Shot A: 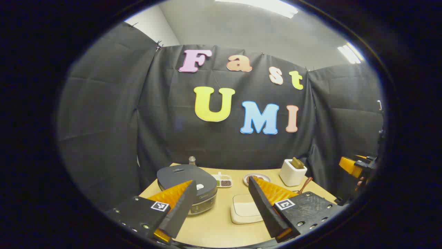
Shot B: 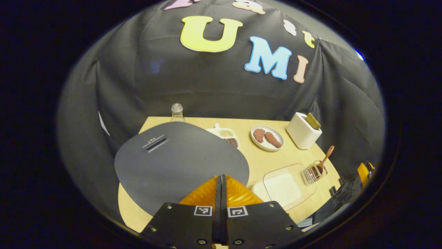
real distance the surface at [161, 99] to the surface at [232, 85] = 441mm
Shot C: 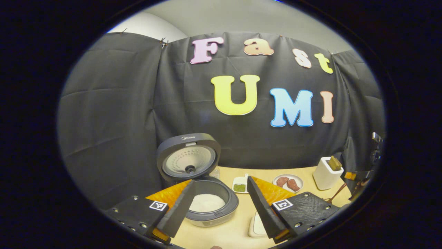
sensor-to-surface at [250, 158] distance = 813mm
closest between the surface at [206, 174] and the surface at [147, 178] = the surface at [206, 174]
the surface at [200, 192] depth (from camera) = 446mm
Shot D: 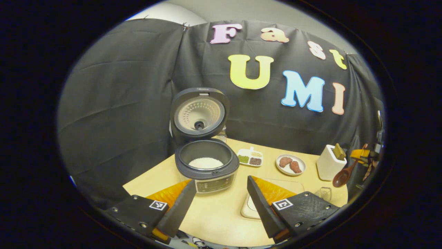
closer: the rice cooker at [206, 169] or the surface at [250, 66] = the rice cooker at [206, 169]
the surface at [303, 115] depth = 683mm
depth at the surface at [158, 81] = 782mm
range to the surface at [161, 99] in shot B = 571mm
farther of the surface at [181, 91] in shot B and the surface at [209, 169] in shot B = the surface at [181, 91] in shot B
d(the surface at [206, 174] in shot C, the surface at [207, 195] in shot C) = 132mm
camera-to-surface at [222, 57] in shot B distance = 500mm
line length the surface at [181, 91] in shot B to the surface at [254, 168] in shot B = 595mm
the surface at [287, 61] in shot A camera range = 961mm
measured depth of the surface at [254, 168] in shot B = 442mm
